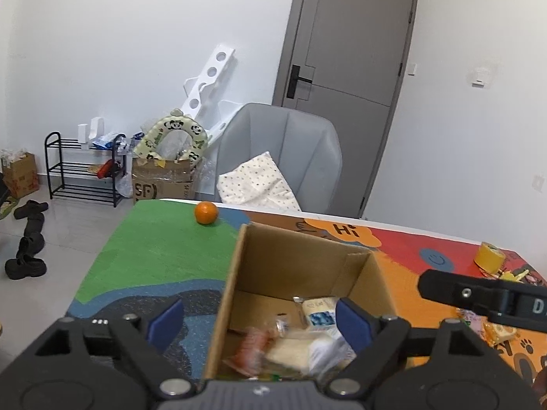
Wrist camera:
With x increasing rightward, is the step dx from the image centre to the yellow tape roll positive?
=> yes
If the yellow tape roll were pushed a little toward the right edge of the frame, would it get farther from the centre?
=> yes
